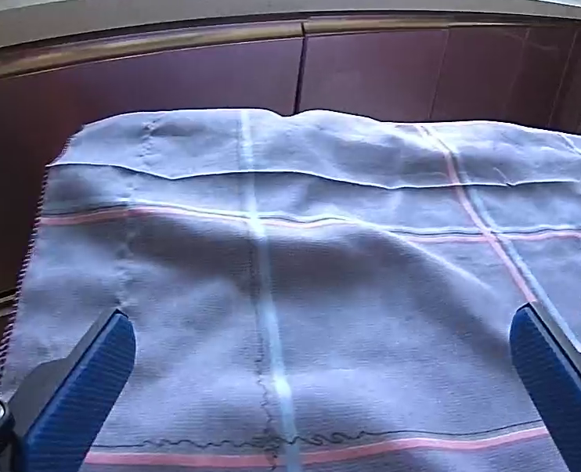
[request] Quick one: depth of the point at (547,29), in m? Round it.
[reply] 1.03
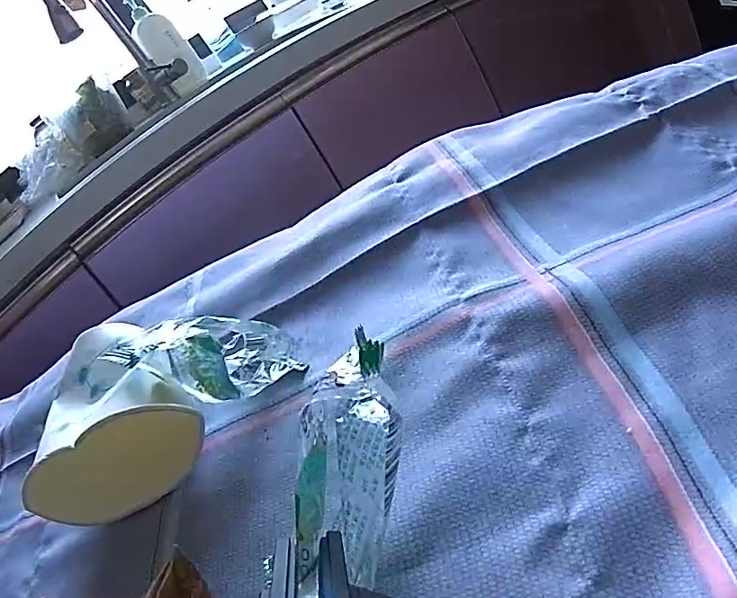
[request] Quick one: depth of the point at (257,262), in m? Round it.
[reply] 0.30
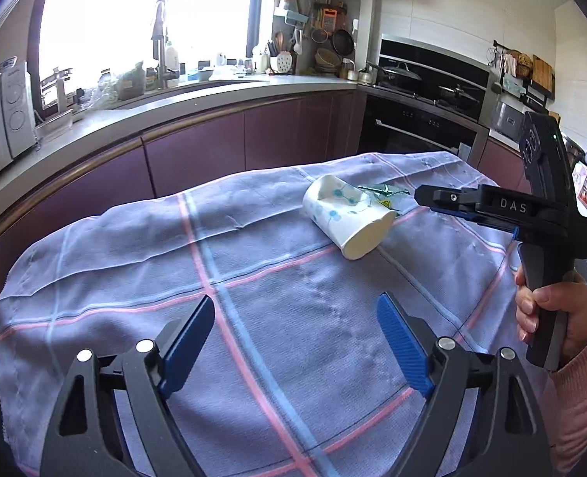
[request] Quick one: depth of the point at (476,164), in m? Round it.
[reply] 1.10
